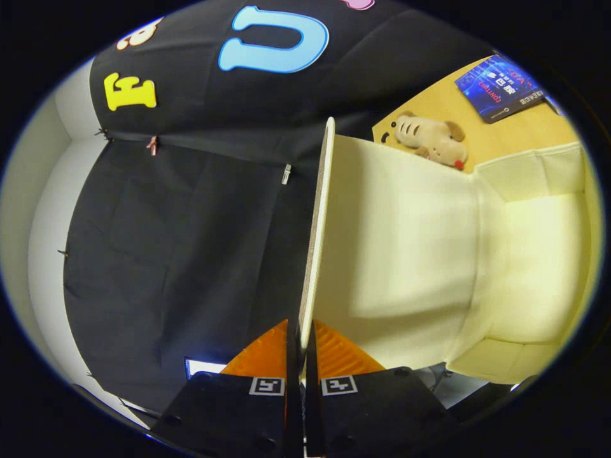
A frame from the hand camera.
Would you say the beige plush toy at pixel (432, 139) or pixel (193, 310) is farther from the camera?
pixel (193, 310)
Based on this photo, what's the distance between pixel (163, 194) and the beige plush toy at pixel (432, 139)? [cm]
94.3 centimetres
What's the depth of pixel (174, 211) in this frame? [cm]
71.9 centimetres
closest to cam between pixel (280, 312) and pixel (326, 84)?
pixel (326, 84)
Depth ordering question: pixel (163, 194) in front of pixel (306, 159) relative to the camera? (yes/no)
yes
How far back from the lens is pixel (269, 152)? [cm]
87.4 centimetres
Give an estimate of the distance between pixel (269, 152) and pixel (174, 211). [cm]
50.1 centimetres
